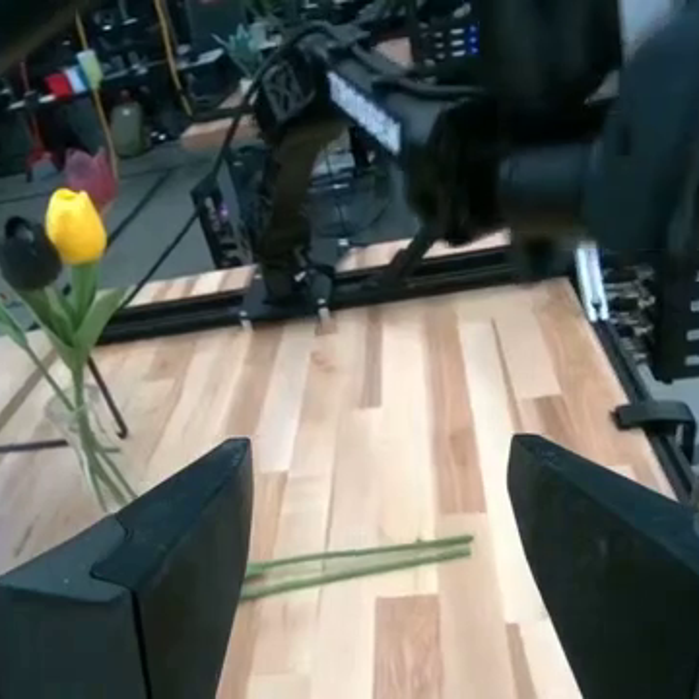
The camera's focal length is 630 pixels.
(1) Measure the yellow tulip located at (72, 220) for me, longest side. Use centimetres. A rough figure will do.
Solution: 5 cm
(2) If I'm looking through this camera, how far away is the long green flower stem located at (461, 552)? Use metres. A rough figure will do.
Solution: 0.48 m
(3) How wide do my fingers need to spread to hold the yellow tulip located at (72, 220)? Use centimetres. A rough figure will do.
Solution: 3 cm
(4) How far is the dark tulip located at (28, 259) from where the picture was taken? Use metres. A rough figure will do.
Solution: 0.36 m
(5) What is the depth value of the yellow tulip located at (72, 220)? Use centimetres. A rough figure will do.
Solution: 38 cm
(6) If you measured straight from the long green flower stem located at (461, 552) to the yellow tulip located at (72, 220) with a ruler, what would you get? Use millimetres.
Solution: 361 mm
